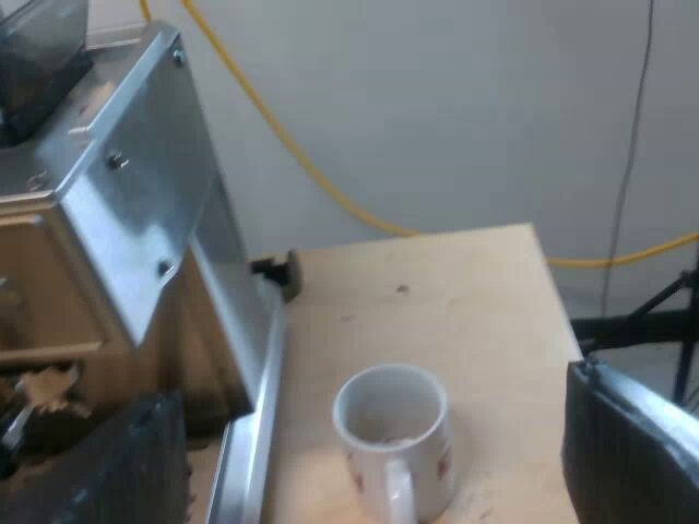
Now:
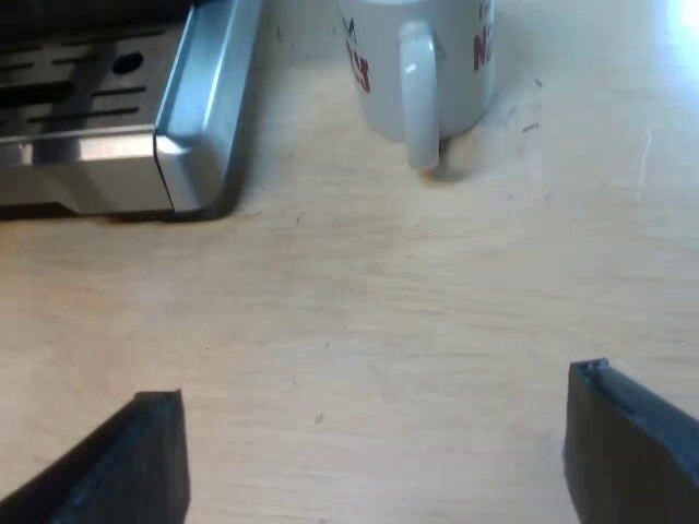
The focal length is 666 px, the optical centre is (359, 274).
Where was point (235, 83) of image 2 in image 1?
[259, 483]
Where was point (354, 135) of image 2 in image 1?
[351, 520]
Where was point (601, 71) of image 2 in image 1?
[532, 465]
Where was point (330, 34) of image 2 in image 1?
[327, 424]
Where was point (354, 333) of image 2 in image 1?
out of view
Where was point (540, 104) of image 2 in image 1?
[490, 493]
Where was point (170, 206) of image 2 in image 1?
out of view
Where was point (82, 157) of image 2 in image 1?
out of view
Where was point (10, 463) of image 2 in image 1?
out of view
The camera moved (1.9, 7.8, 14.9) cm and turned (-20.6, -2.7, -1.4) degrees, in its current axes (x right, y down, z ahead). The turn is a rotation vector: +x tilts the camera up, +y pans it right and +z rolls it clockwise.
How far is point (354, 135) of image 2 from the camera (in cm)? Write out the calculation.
Same point in image 1: (351, 520)
Lens distortion: small
With the camera's turn undone = (351, 520) rotated by (20.6, 2.7, 1.4) degrees = (379, 270)
Shift in y = 270 - 135 = 135 px
Pixels from centre = 270 - 274 = -4 px
Depth = (focal length × move down - pixels from centre × move ahead) / shift = (666 × 7.8 - (-4) × 14.9) / 135 = (5194.8 - (-59.6)) / 135 = 5254.4 / 135 = 38.9 cm
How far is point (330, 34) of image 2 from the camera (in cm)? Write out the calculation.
Same point in image 1: (327, 424)
Lens distortion: small
With the camera's turn undone = (327, 424) rotated by (20.6, 2.7, 1.4) degrees = (358, 181)
Shift in y = 181 - 34 = 147 px
Pixels from centre = 181 - 274 = -93 px
Depth = (focal length × move down - pixels from centre × move ahead) / shift = (666 × 7.8 - (-93) × 14.9) / 147 = (5194.8 - (-1385.7)) / 147 = 6580.5 / 147 = 44.8 cm
